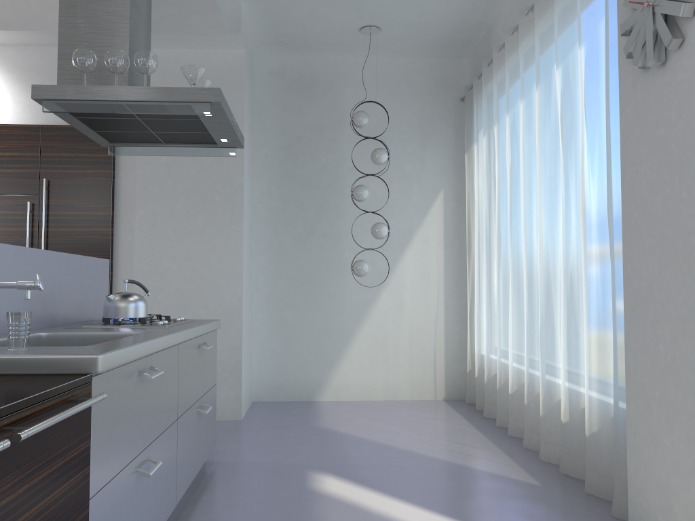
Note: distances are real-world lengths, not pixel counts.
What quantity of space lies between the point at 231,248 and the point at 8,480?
12.9ft

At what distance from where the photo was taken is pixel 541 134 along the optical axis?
12.9 ft

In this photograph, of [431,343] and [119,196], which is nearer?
[119,196]

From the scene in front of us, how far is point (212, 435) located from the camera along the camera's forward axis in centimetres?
376

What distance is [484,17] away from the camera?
209 inches

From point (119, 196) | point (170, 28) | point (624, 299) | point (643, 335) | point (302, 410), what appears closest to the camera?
point (643, 335)

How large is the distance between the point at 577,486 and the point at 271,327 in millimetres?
3392

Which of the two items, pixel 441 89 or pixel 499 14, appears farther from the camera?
pixel 441 89

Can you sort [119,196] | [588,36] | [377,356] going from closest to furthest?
[588,36], [119,196], [377,356]

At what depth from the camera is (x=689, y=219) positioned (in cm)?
229

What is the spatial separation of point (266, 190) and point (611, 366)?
12.8 feet

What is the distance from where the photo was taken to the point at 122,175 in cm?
516

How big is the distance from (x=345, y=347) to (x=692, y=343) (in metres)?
4.04

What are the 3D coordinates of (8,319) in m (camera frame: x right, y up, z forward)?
(-1.05, -0.18, 1.86)

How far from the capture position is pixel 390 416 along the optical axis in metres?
5.25

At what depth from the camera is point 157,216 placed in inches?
203

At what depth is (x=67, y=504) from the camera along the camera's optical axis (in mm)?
1585

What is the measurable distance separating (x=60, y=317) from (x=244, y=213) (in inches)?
89.8

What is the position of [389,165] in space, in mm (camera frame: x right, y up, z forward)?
(434, 968, 6155)

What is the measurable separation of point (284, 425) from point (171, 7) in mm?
3354

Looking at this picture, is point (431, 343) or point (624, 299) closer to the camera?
point (624, 299)

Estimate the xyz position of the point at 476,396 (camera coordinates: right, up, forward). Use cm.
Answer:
(117, -124, 548)

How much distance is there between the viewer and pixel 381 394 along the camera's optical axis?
19.8ft
